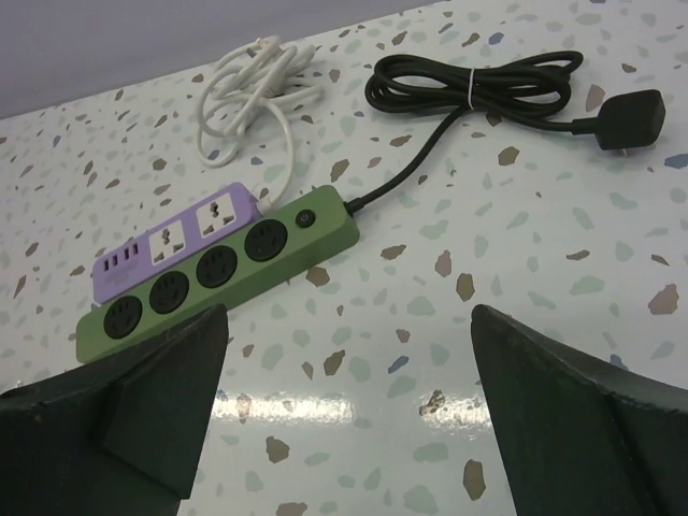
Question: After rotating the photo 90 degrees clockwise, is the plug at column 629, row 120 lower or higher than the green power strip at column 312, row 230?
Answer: lower

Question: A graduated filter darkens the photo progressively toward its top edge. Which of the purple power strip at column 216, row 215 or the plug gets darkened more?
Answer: the plug

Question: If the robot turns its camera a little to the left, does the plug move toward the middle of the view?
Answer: no

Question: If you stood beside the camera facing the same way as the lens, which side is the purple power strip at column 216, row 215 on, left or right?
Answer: left

